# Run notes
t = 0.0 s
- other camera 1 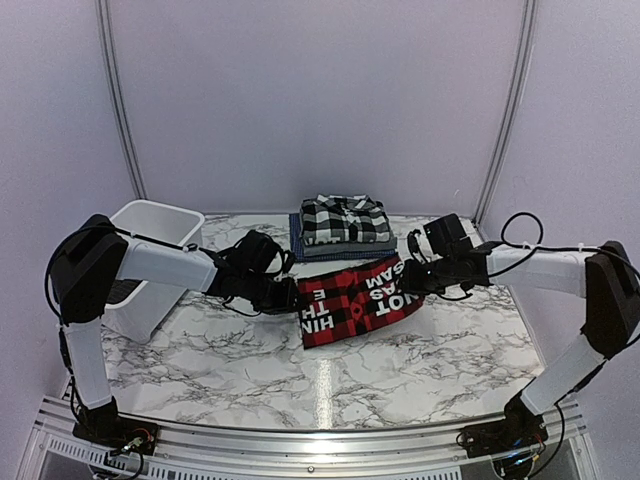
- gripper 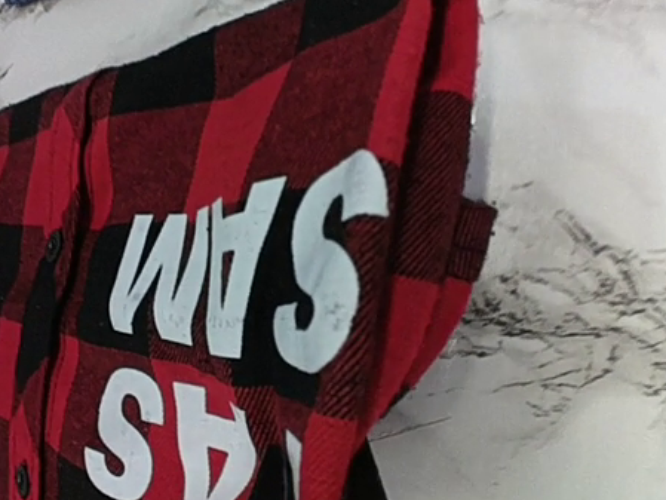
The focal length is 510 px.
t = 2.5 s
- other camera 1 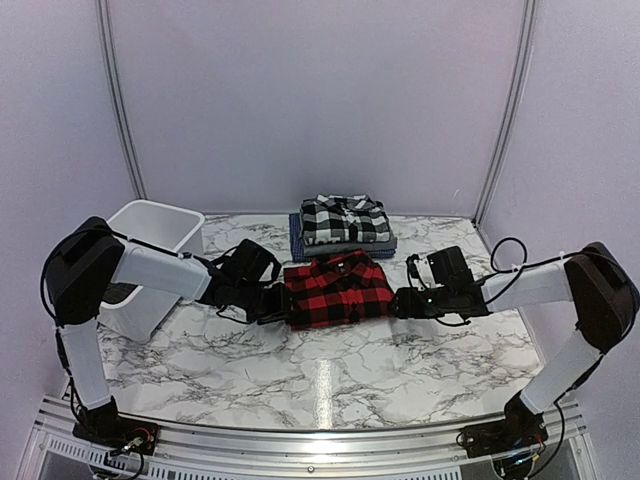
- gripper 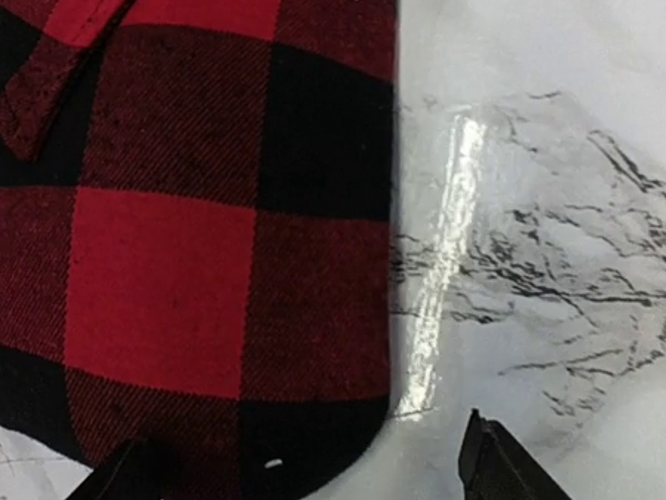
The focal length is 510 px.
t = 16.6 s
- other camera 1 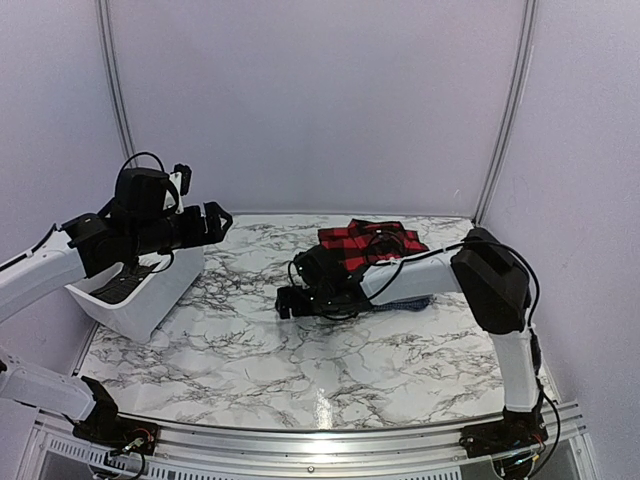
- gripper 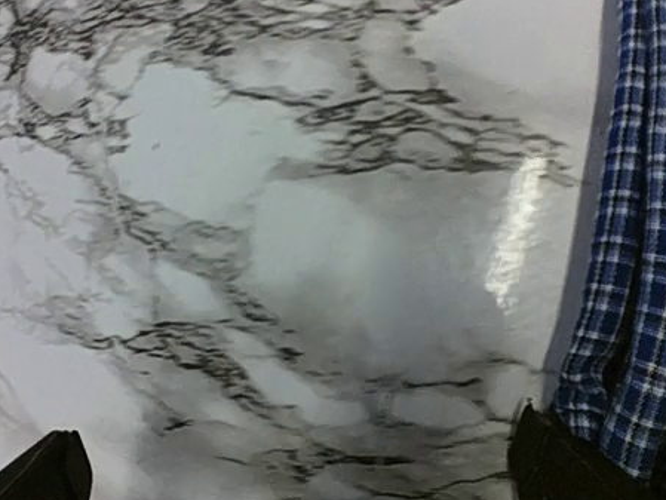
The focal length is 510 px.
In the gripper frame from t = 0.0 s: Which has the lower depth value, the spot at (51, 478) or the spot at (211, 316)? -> The spot at (211, 316).
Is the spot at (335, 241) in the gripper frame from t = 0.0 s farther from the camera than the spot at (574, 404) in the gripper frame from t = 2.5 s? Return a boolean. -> False
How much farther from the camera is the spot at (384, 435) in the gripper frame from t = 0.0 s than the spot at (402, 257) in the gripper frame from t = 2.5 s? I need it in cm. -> 4.8 centimetres.
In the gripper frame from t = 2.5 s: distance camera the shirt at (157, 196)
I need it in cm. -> About 9.6 centimetres.
